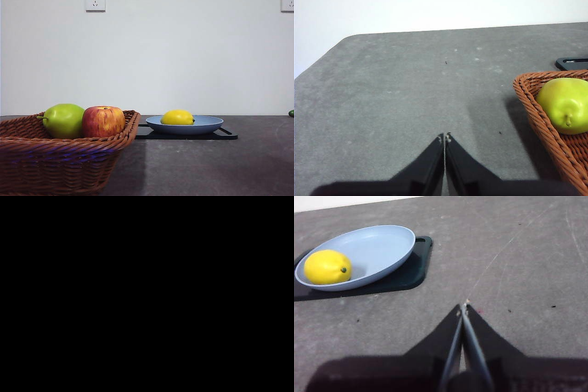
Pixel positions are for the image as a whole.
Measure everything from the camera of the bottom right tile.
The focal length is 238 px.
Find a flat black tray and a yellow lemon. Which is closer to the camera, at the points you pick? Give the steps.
Flat black tray: at (416, 272), depth ≈ 38.7 cm
Yellow lemon: at (327, 267), depth ≈ 34.2 cm
Compare the depths: 34.2 < 38.7
Closer: yellow lemon
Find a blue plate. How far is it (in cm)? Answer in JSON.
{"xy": [382, 246], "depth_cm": 46.2}
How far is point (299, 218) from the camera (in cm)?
72.3
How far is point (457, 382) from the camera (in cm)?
9.0
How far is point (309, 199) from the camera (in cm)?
76.9
